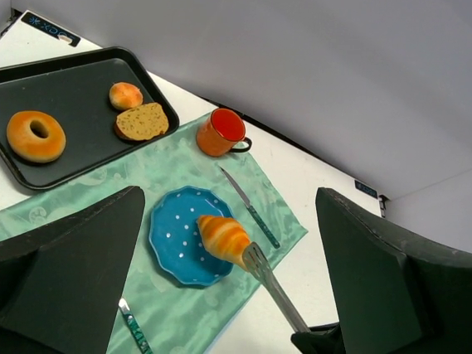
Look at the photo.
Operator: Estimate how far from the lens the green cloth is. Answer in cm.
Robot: 56.5cm.
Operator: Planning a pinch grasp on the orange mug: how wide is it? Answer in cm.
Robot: 11.2cm.
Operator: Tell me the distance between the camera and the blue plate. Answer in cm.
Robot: 61.9cm.
